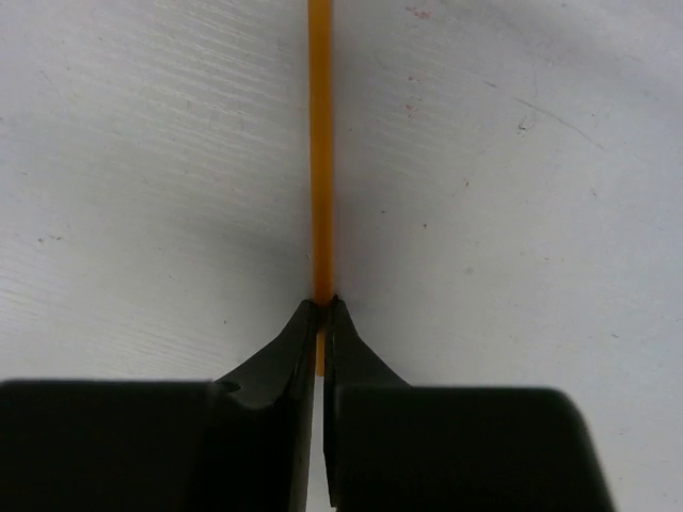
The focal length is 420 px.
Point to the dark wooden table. I can't answer that: there isn't a dark wooden table in the photo.
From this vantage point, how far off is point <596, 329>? About 6.0 inches from the camera.
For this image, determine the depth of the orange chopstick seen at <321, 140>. Its depth is about 4.4 inches.
